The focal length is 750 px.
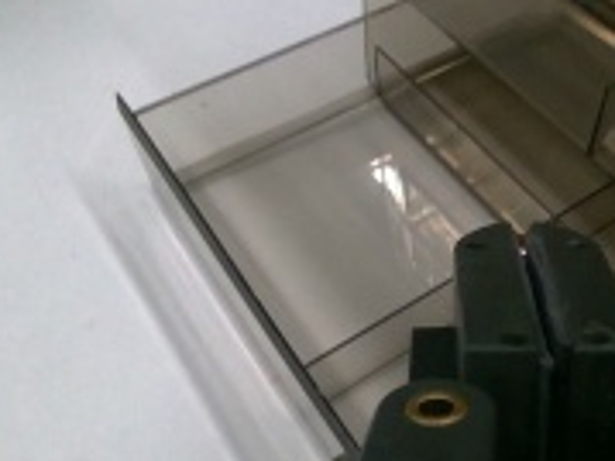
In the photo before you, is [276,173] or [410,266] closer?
[410,266]

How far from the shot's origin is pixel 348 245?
0.611ft

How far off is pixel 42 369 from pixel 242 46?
0.379 ft

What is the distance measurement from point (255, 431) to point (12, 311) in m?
0.065

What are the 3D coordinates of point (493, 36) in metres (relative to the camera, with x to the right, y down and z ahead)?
(0.040, -0.042, 0.157)

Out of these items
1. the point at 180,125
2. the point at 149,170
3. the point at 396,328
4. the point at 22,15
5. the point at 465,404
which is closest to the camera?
the point at 465,404

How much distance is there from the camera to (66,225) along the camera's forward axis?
19.9 cm

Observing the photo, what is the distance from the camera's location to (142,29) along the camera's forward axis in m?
0.249

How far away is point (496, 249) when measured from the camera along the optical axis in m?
0.095

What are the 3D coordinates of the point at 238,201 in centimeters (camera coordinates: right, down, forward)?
(-1.6, -0.7, 19.9)

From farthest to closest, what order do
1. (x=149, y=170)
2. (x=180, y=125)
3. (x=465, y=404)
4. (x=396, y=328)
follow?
1. (x=180, y=125)
2. (x=149, y=170)
3. (x=396, y=328)
4. (x=465, y=404)

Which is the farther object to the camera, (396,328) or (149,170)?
(149,170)

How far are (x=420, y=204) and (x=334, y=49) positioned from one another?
6.7 cm

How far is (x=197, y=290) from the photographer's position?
0.182 m

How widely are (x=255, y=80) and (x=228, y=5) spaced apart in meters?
0.042

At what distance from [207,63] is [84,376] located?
0.348 feet

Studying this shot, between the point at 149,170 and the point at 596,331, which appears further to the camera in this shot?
the point at 149,170

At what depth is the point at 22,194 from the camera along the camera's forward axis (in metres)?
0.207

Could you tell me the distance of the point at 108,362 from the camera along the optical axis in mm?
172

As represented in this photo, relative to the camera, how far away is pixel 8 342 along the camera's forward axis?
0.178 m

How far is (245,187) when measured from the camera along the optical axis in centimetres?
20.1

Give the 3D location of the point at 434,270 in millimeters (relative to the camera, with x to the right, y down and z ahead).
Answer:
(31, 10, 179)

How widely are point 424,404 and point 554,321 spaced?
19 mm
